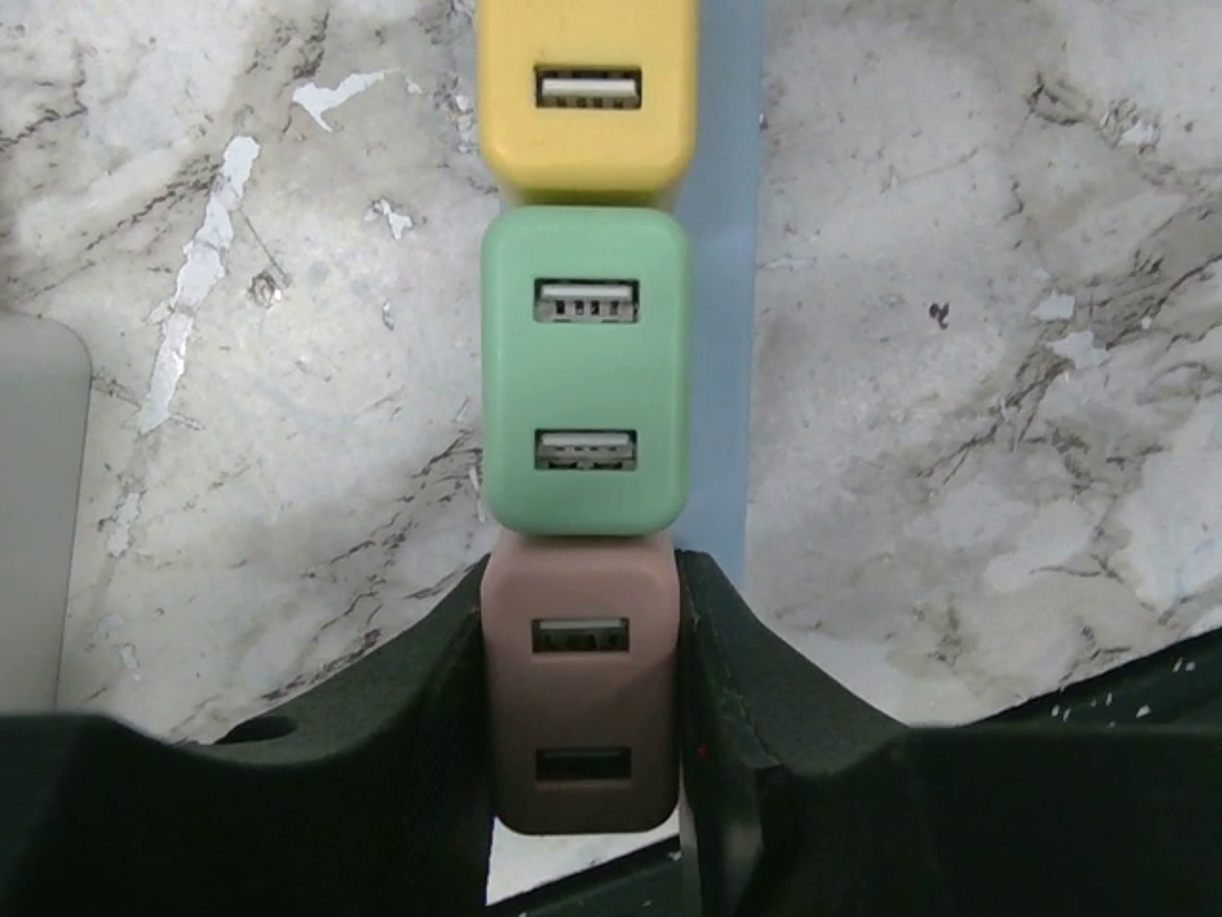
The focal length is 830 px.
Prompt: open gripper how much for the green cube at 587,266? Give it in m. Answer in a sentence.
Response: For the green cube at 587,266, the width is 0.025 m.

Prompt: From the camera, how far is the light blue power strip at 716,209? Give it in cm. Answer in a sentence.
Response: The distance from the camera to the light blue power strip at 716,209 is 14.0 cm.

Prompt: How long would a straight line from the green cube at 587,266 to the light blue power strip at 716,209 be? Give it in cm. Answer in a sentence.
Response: The vector from the green cube at 587,266 to the light blue power strip at 716,209 has a length of 5.1 cm.

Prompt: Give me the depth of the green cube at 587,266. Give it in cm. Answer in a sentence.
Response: In camera coordinates, the green cube at 587,266 has a depth of 9.8 cm.

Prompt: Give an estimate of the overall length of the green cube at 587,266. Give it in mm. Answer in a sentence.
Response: Along its longest axis, the green cube at 587,266 measures 40 mm.

